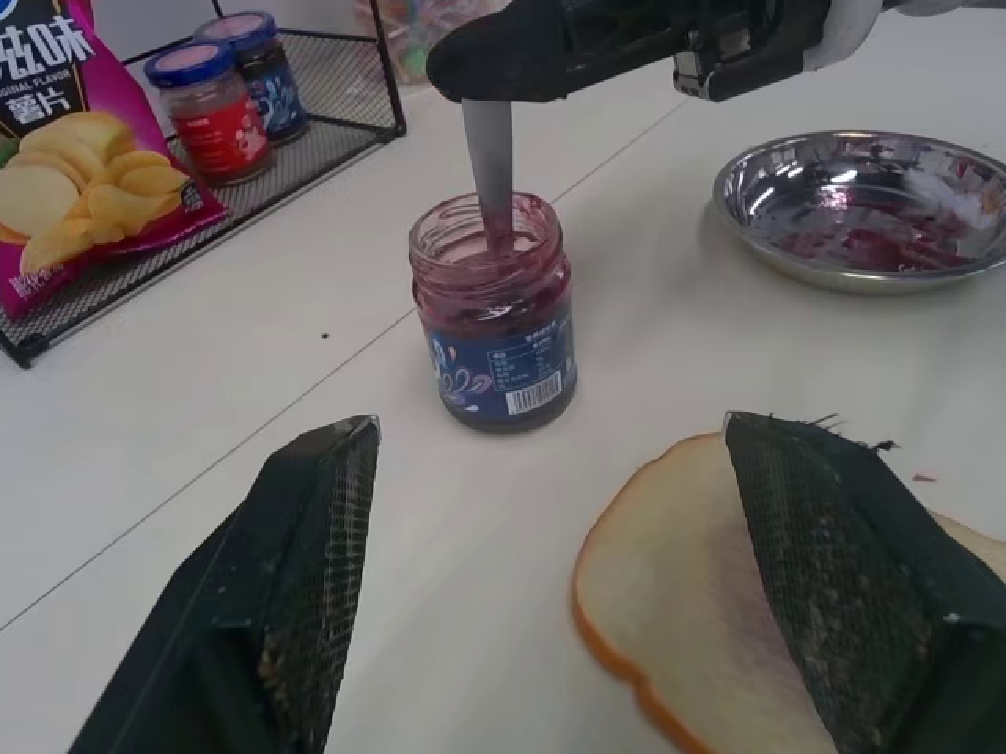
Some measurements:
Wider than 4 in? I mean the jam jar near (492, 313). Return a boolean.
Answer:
false
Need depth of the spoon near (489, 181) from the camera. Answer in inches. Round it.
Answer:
8 in
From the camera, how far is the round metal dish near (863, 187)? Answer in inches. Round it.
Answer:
13 in
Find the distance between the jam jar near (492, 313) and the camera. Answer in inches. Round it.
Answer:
8 in
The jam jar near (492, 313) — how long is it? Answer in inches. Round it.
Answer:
3 in
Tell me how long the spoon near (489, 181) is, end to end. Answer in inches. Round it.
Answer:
2 in
